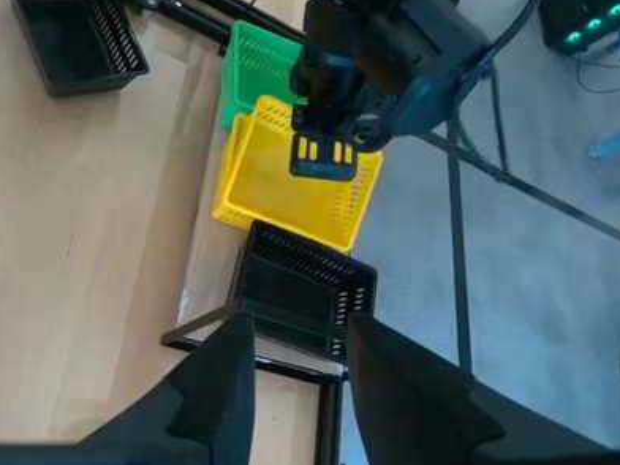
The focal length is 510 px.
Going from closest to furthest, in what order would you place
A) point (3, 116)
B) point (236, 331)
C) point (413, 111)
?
point (236, 331) < point (413, 111) < point (3, 116)

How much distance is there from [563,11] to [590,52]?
0.445m

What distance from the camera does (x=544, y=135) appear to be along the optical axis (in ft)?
9.983

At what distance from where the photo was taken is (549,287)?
8.366 ft

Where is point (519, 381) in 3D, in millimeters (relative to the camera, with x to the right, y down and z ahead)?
(842, 611, 2185)

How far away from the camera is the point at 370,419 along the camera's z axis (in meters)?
0.089

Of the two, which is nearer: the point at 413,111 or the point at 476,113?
the point at 413,111

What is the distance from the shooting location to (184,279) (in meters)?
0.556

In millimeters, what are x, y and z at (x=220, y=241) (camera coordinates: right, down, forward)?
(-98, 10, 550)

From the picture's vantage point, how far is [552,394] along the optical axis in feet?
7.489

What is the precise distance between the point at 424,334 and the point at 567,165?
5.453 ft

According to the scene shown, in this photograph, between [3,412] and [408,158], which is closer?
[3,412]

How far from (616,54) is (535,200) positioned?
1690 mm

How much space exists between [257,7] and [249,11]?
0.120ft

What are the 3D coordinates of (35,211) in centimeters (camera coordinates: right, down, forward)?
(-27.5, -2.2, 48.4)

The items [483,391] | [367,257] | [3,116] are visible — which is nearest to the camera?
[483,391]

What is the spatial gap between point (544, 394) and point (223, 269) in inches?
83.10

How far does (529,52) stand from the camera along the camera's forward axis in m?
3.297

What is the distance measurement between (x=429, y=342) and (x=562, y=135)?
182.6cm

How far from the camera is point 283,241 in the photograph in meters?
0.530

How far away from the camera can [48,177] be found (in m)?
0.503

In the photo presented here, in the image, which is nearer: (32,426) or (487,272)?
(32,426)

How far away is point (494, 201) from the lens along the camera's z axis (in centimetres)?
254.3
